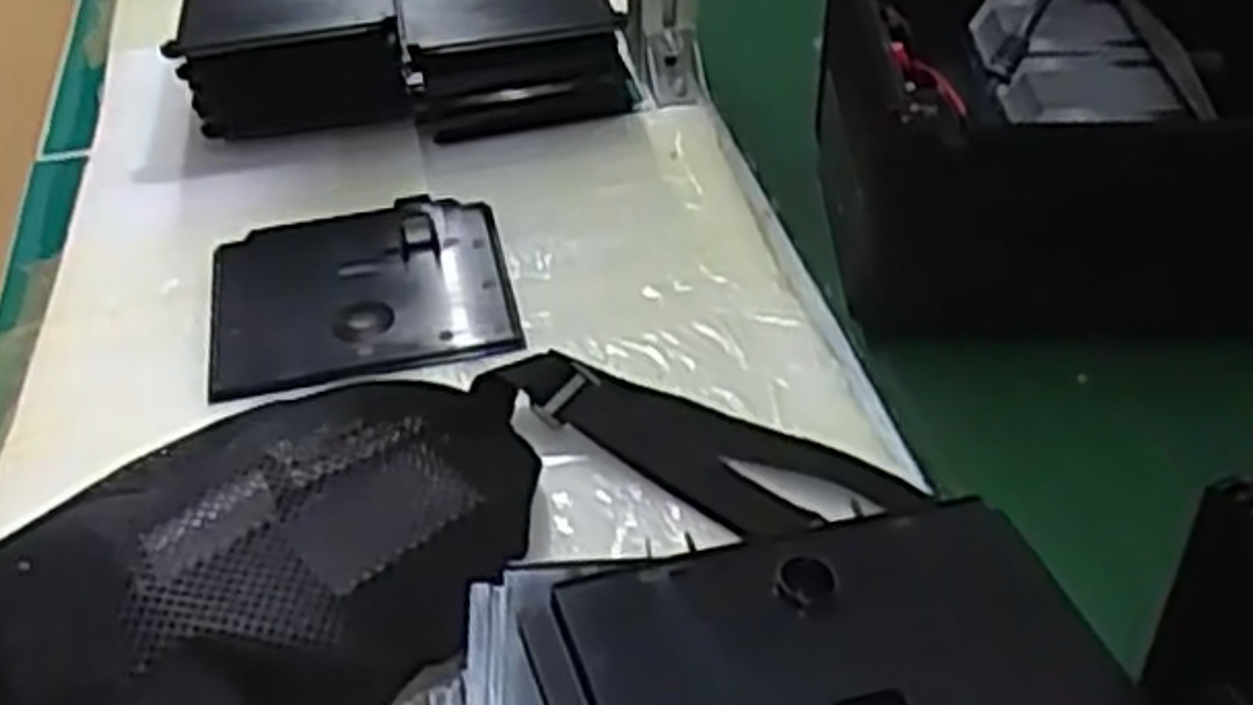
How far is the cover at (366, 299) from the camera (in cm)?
70.4
